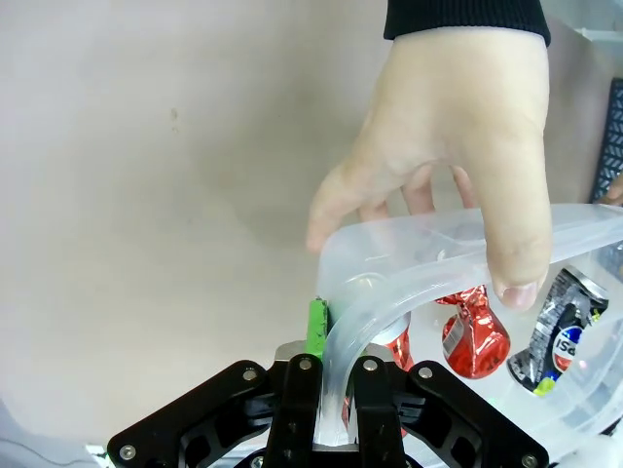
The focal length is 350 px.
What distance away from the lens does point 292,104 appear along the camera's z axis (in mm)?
280

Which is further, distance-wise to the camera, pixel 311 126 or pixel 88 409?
pixel 88 409

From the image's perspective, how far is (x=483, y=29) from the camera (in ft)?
0.337

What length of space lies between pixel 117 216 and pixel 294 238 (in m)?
0.165

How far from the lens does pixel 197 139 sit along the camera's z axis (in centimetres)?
27.4

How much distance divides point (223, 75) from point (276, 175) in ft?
0.317

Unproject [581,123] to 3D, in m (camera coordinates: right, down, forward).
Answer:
(0.358, -0.153, 0.351)

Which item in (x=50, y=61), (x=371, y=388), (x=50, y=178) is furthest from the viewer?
(x=50, y=178)

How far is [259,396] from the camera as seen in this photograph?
0.100 meters

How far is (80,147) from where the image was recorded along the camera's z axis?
0.823ft

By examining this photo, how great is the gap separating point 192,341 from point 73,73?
0.286 metres

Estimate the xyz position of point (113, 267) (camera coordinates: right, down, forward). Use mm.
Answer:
(-188, 27, 298)

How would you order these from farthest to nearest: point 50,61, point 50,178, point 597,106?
point 597,106
point 50,178
point 50,61

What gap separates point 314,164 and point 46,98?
0.825 feet

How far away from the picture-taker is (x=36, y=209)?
0.847 feet

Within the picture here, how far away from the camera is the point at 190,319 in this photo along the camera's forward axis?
337 millimetres

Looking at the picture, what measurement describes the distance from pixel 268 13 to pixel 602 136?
1.541 feet

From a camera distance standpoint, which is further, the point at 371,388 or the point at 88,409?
the point at 88,409

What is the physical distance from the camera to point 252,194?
0.303 metres

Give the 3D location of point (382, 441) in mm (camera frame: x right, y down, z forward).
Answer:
(17, 50, 76)

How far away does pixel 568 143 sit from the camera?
14.07 inches

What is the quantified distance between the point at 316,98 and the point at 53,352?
39.4 cm
